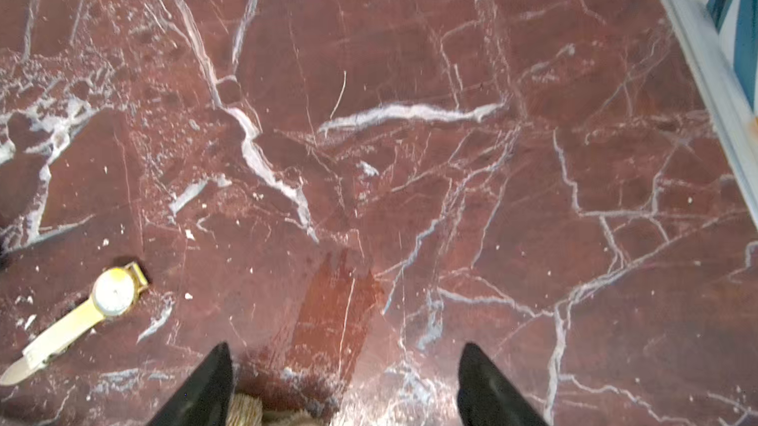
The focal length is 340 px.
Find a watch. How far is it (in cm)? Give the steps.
Location: (120, 284)
Opposite edges: (25, 378), (139, 267)
Size in the image = √((139 − 25)² + (378 − 267)²) = 159 px
Real size ≈ 10.8 cm
Depth = focal length × real size ÷ size in the image = 340 × 10.8 ÷ 159 = 23.1 cm
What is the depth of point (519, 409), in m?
0.070
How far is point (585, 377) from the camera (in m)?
0.211
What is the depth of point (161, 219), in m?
0.249
